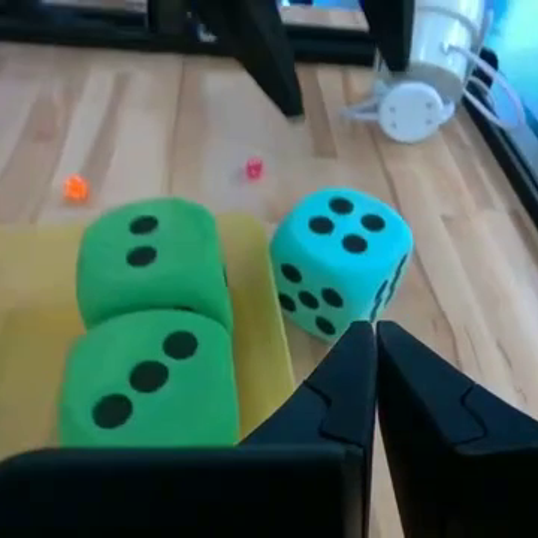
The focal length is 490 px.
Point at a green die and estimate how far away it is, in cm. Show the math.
Position in the image: (150, 268)
Opposite edges: (78, 260), (223, 266)
Size in the image = sqrt((223 - 78)^2 + (266 - 260)^2) = 145 px
Actual size ≈ 7.6 cm
Distance = focal length * actual size / size in the image = 490 * 7.6 / 145 = 25.7 cm
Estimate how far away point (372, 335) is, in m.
0.097
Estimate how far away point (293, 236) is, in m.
0.315
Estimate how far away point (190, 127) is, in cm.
50.8
